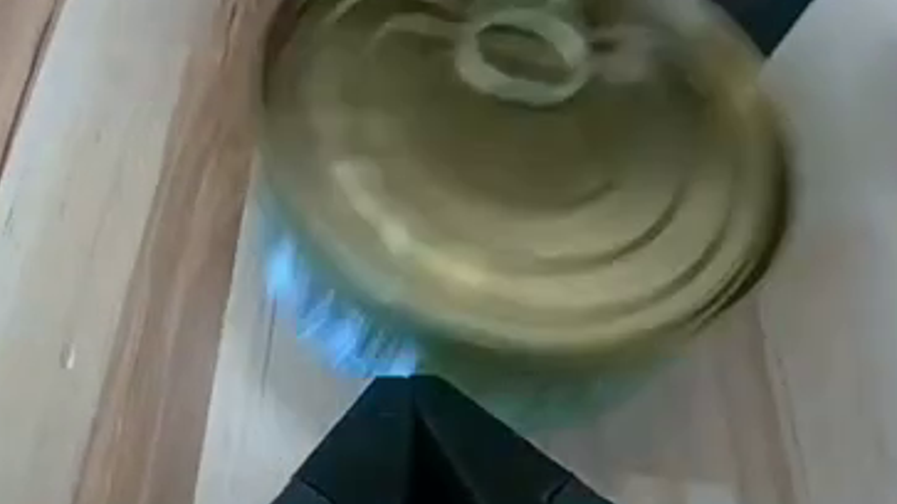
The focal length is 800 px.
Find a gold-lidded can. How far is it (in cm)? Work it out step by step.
Pixel: (525, 147)
Opposite edges: (260, 147), (782, 147)
Size in the image = 782 - 260 = 522 px
True size: about 7.3 cm
Depth = focal length * true size / size in the image = 800 * 7.3 / 522 = 11.2 cm
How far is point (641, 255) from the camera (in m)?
0.105
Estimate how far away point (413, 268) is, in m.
0.101
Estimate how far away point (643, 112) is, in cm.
11.3
